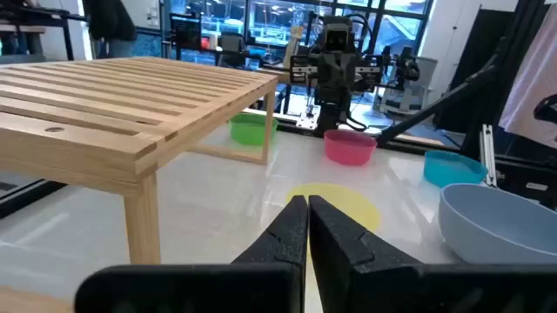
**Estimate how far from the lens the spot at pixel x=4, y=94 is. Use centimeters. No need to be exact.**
~22 centimeters

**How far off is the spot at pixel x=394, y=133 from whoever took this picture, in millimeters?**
~786 millimeters

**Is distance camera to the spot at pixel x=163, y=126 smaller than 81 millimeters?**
no

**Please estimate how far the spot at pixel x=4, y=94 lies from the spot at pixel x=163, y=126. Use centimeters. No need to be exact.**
~14 centimeters

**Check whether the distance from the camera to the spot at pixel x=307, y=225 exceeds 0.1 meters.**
no

